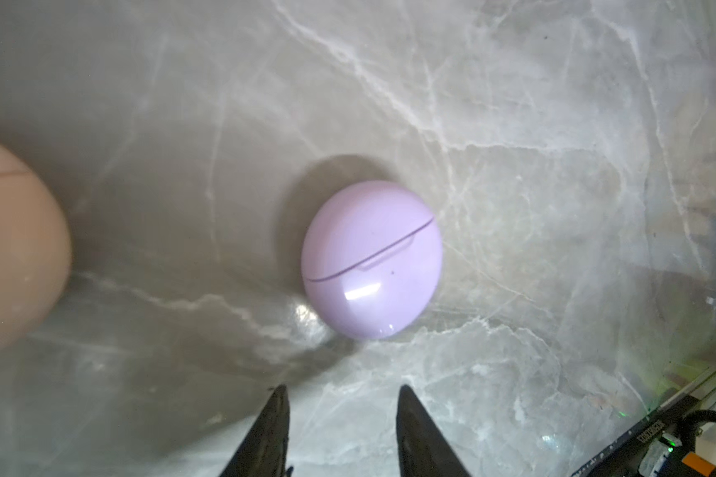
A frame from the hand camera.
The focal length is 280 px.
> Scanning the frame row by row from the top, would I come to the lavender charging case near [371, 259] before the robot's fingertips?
yes
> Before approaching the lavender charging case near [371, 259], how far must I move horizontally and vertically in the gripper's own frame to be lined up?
right 0.9 centimeters / up 4.8 centimeters
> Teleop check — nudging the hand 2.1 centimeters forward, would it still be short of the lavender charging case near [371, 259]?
no
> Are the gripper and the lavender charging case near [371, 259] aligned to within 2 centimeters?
no
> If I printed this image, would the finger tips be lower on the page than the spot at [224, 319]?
yes
